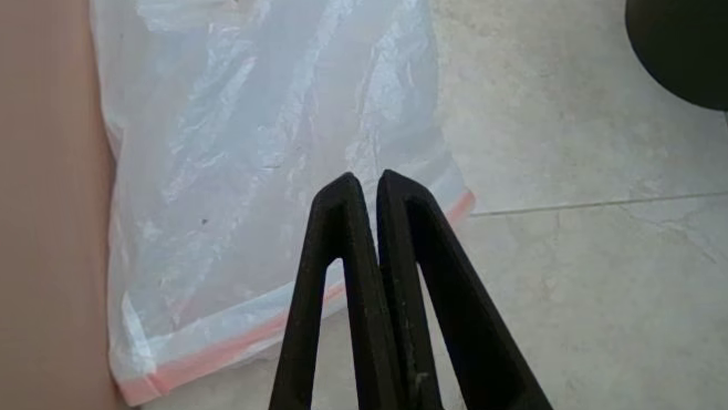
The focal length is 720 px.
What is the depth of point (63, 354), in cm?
48.2
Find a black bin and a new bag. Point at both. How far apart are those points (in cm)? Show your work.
Black bin: at (719, 30), depth ≈ 62.6 cm
New bag: at (255, 154), depth ≈ 58.2 cm
Gap across the image ≈ 41.8 cm
Depth gap = 62.6 - 58.2 = 4.4 cm
Total distance = √(gap across the image² + depth gap²) = √(41.8² + 4.4²) = 42.0 cm
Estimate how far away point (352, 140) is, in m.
0.580
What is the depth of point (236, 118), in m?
0.580
